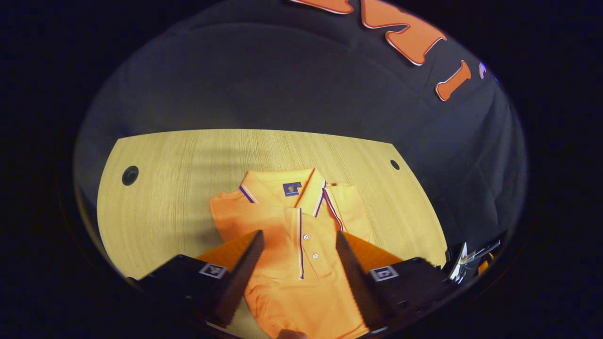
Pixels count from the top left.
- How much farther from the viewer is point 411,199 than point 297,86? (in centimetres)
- 13.0 cm.
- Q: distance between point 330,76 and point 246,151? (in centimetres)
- 29.3 cm.
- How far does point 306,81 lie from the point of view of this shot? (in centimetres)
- 29.9 cm.
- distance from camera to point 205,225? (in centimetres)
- 20.9 cm.
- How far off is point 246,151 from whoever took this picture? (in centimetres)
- 34.5 cm.
